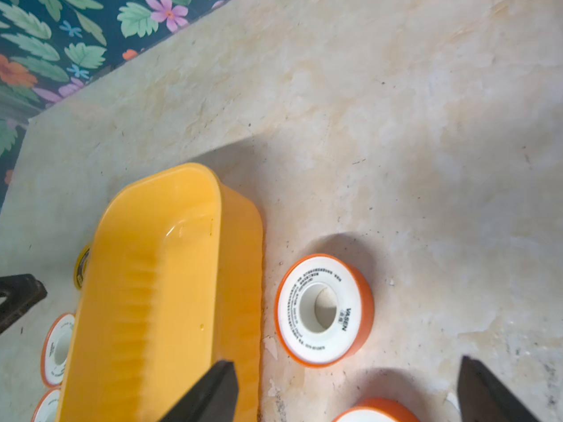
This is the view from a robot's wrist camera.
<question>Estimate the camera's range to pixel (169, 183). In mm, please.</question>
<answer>291mm.</answer>
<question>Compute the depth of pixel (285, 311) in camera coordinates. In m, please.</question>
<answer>0.23m.</answer>
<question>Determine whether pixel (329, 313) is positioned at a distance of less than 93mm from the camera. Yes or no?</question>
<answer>No.</answer>
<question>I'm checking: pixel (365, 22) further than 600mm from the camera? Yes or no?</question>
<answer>No.</answer>
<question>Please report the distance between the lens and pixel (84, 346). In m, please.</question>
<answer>0.29m.</answer>
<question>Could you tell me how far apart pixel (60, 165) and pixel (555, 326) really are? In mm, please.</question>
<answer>718mm.</answer>
